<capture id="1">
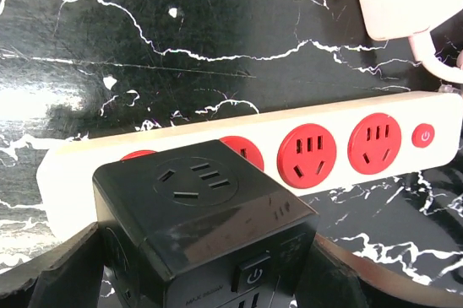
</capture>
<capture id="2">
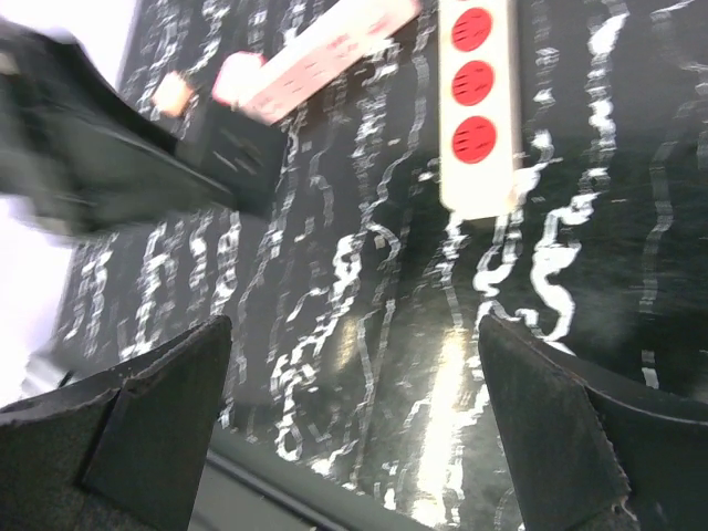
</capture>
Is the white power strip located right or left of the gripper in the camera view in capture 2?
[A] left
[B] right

[B] right

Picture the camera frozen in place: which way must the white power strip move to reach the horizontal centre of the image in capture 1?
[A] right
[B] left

[A] right

